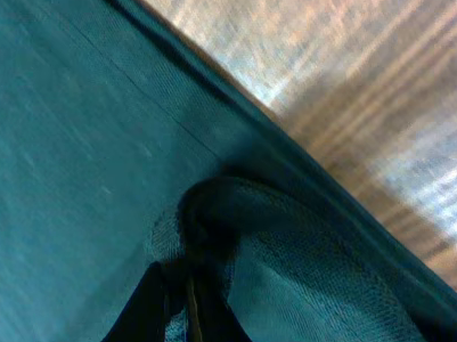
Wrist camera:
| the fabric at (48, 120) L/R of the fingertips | left |
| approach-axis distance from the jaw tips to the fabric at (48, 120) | 7 cm |
